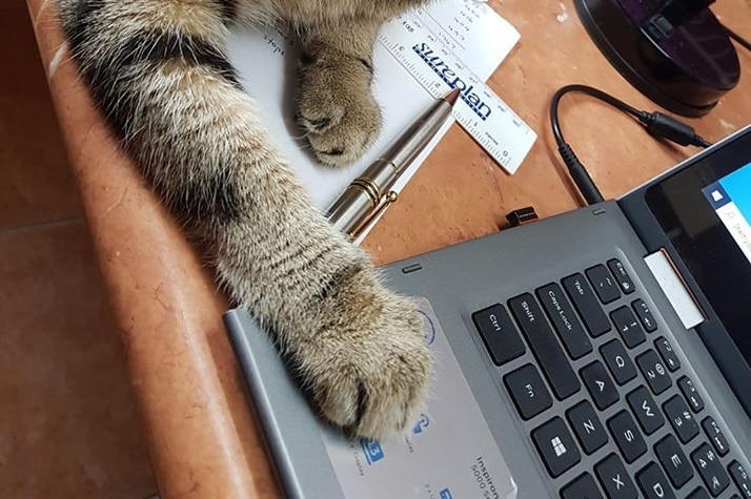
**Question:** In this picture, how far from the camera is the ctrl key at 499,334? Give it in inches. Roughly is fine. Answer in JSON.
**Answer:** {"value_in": 15}

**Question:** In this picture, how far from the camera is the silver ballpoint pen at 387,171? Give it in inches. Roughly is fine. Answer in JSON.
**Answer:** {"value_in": 16}

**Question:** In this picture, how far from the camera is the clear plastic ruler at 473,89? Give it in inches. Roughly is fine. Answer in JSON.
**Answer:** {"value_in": 18}

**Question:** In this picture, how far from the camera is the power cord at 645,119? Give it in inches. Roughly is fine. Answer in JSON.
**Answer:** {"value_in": 20}

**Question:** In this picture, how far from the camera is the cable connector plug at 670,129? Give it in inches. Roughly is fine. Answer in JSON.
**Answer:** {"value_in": 20}

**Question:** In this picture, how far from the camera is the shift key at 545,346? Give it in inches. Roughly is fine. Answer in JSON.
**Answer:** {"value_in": 16}

